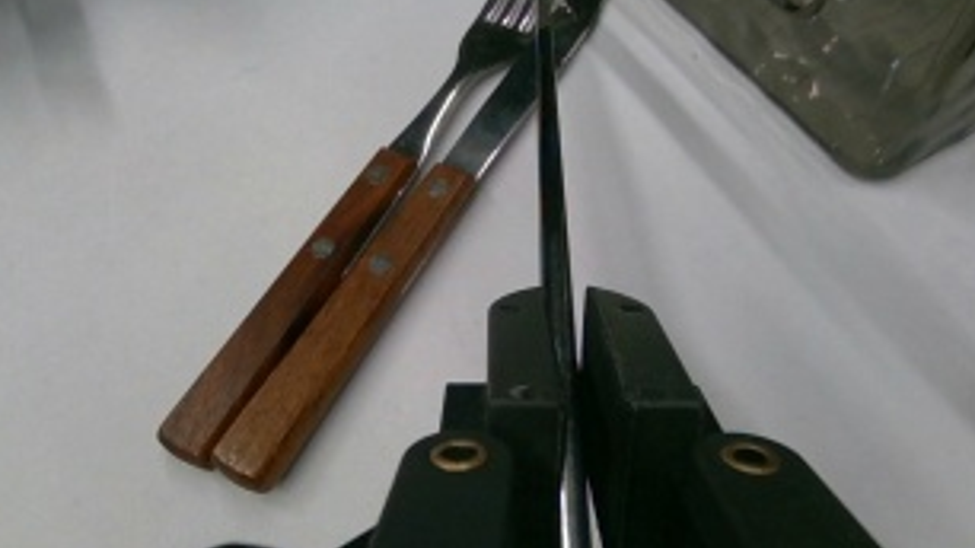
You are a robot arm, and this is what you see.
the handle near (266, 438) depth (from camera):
155 mm
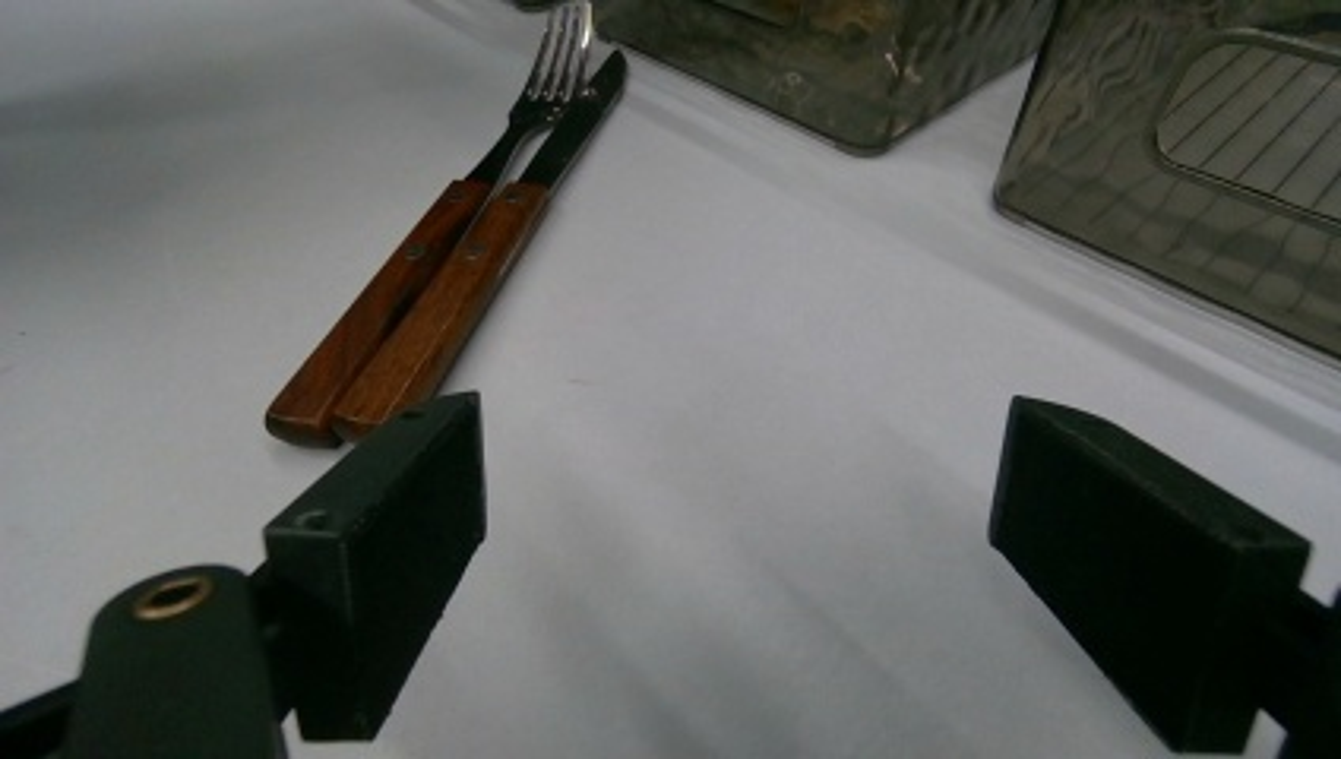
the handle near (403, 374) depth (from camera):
156 mm
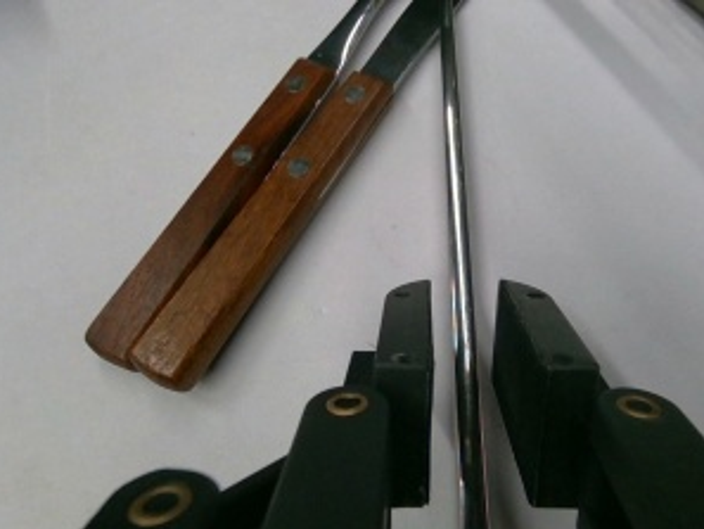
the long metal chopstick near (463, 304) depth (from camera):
107 mm
